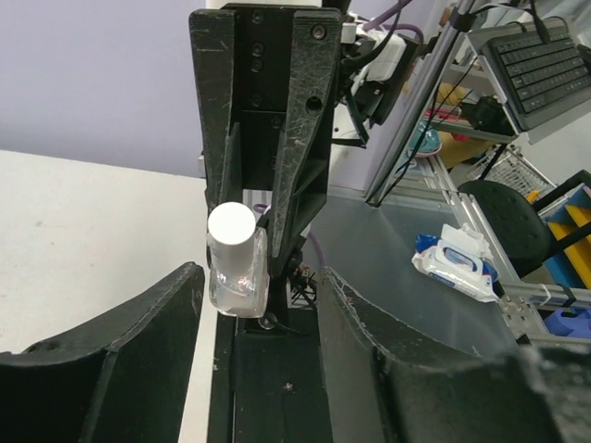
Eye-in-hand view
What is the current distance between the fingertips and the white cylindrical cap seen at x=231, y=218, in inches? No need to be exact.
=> roughly 1 in
